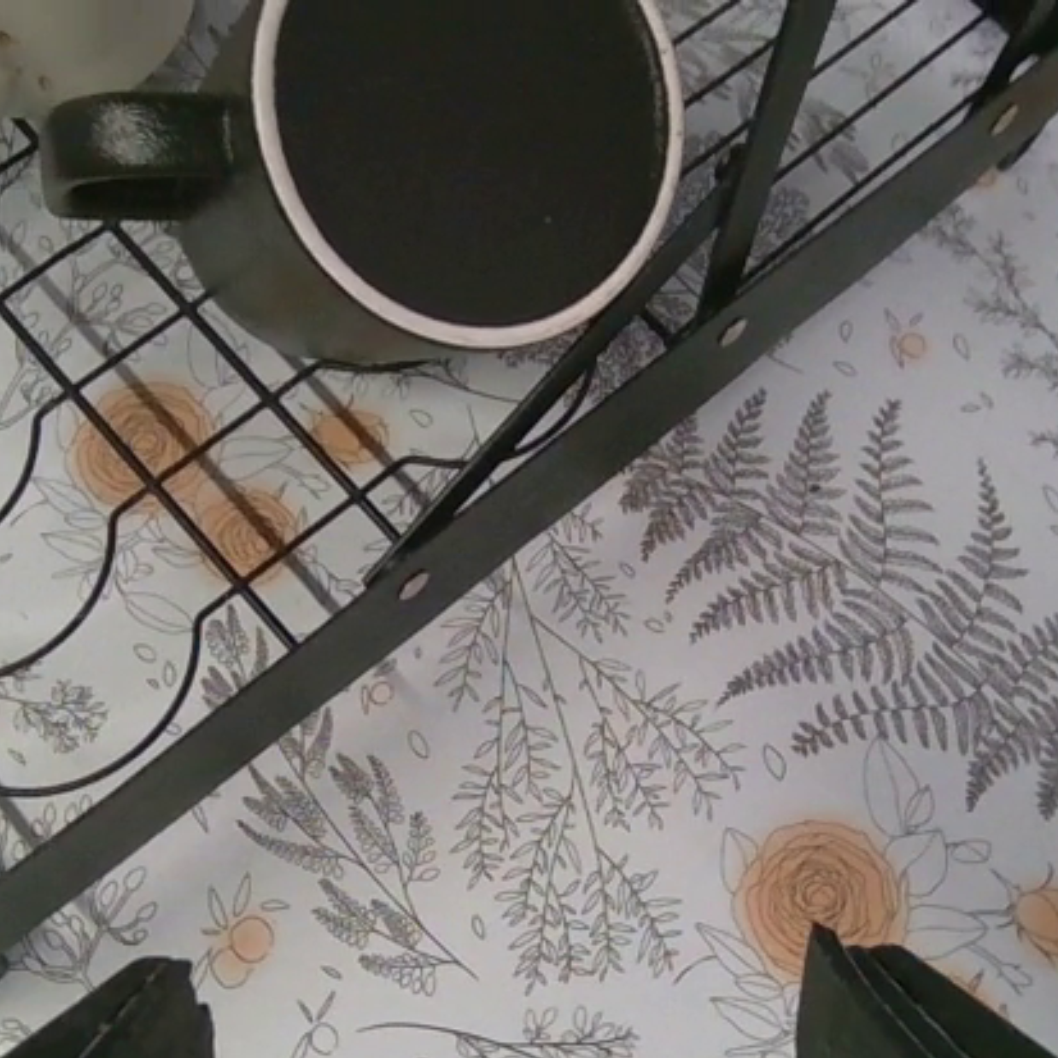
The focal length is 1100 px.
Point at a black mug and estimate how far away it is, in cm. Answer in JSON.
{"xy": [408, 172], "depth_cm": 19.2}
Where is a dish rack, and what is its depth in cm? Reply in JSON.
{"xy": [257, 595], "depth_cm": 29.0}
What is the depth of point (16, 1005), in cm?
25.9
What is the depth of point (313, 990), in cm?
26.1
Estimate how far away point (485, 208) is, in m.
0.198
